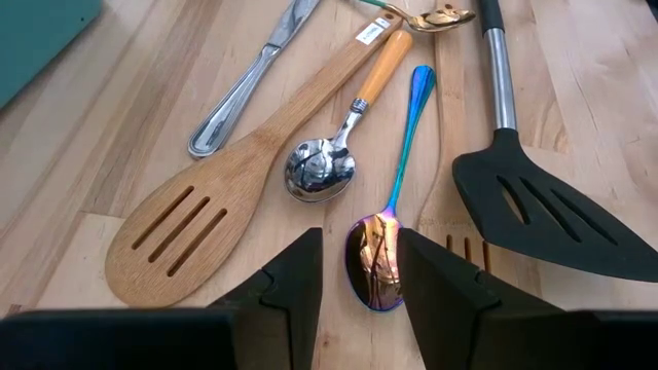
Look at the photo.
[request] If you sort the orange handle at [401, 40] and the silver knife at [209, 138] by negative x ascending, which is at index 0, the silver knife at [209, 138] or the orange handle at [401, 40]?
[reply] the orange handle
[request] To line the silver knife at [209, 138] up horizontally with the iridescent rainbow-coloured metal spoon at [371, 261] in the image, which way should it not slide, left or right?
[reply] left
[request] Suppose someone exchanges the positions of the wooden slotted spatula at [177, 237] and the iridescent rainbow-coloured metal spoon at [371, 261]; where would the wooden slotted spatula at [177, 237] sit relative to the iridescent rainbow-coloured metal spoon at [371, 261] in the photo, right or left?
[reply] right
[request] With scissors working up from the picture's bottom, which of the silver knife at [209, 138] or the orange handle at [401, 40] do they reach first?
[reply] the silver knife
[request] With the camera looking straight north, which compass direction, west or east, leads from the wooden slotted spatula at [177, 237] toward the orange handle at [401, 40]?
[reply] east
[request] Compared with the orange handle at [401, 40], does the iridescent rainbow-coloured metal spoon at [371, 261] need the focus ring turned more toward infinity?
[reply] no
